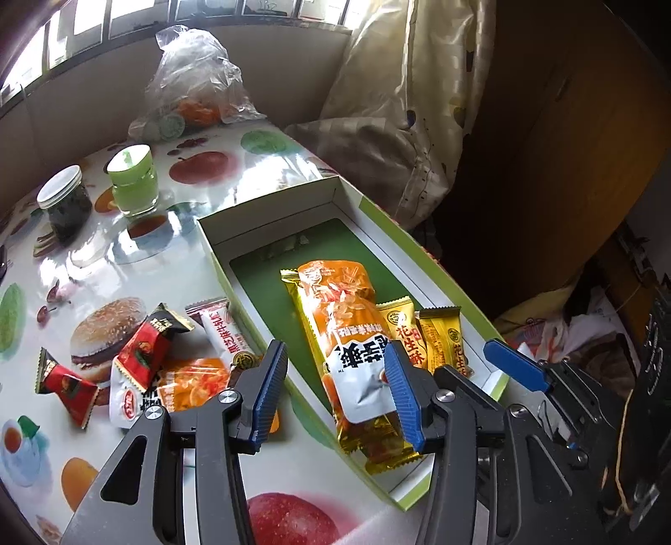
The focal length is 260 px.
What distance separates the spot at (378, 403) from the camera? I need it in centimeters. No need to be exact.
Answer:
~13 cm.
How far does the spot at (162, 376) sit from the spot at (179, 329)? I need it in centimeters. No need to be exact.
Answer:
~4 cm.
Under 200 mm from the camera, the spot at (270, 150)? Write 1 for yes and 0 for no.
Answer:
0
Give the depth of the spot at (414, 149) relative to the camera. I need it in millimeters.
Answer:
~524 mm.
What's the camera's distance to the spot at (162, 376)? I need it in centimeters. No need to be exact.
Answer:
~13 cm.
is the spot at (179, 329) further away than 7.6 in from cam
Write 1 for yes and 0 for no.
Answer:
0
